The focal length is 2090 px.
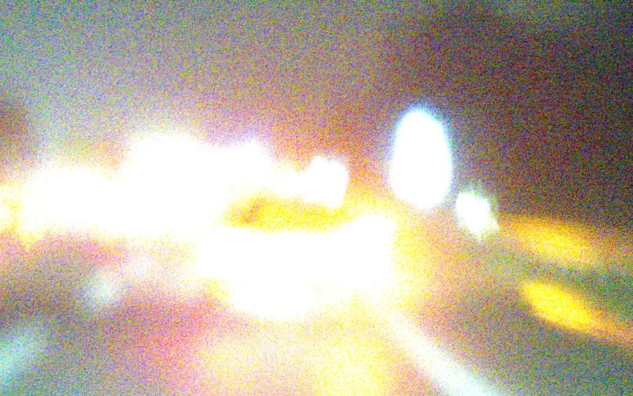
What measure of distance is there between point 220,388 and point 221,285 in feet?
15.6

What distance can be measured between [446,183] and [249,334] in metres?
60.0

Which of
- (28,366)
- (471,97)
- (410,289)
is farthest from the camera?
(471,97)

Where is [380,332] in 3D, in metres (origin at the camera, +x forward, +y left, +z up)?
(20.41, -0.63, -1.30)

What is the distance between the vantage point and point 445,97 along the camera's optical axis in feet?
262

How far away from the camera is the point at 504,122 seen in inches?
3139

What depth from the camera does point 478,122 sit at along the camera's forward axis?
7975 centimetres

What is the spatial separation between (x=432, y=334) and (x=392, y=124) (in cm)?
5819

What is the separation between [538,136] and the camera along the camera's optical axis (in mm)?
79548

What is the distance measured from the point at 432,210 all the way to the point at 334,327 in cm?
5971

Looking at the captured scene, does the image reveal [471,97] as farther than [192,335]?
Yes

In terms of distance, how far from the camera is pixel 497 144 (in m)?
79.8

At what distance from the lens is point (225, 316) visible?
806 inches

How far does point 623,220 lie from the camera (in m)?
41.5

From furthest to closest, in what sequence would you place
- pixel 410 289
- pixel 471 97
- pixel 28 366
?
pixel 471 97 → pixel 410 289 → pixel 28 366

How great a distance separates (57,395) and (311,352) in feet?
17.5

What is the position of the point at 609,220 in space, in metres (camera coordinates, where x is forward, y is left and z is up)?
(41.52, -5.81, -0.44)

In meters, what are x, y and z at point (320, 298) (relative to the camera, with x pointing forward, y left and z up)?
(20.38, -0.04, -0.98)

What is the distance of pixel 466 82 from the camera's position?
79786 millimetres

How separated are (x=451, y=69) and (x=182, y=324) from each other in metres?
60.0

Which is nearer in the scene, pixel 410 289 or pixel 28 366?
pixel 28 366

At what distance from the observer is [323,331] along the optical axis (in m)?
20.4
